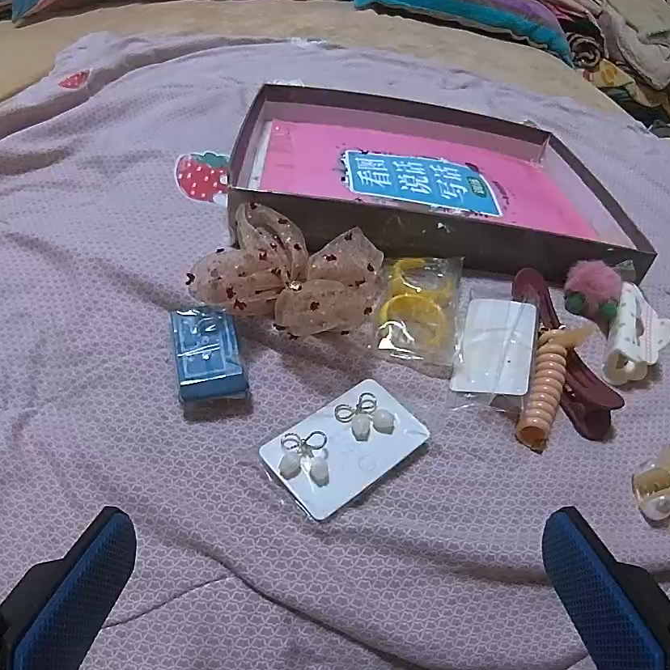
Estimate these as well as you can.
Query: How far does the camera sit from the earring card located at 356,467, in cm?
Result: 20.0
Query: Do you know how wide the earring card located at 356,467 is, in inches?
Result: 1.5
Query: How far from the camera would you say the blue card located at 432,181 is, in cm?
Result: 38.1
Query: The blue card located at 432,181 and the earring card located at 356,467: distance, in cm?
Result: 27.7
